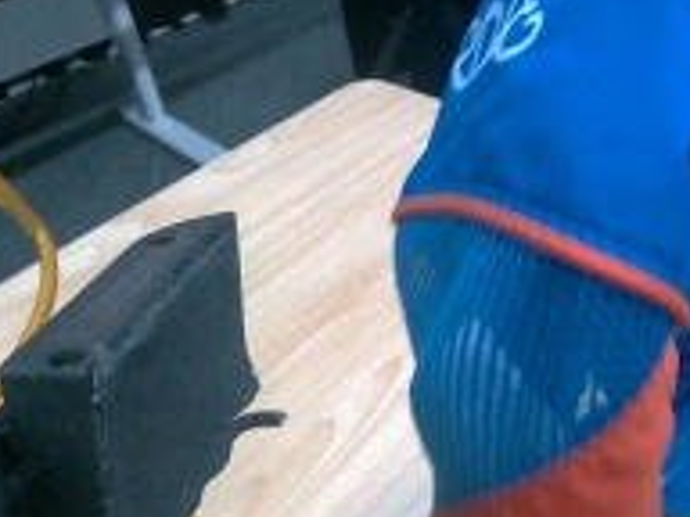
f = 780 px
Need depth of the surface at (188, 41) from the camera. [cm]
about 238.9 cm
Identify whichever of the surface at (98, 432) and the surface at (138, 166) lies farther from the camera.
the surface at (138, 166)
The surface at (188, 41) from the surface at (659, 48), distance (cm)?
about 243.9 cm
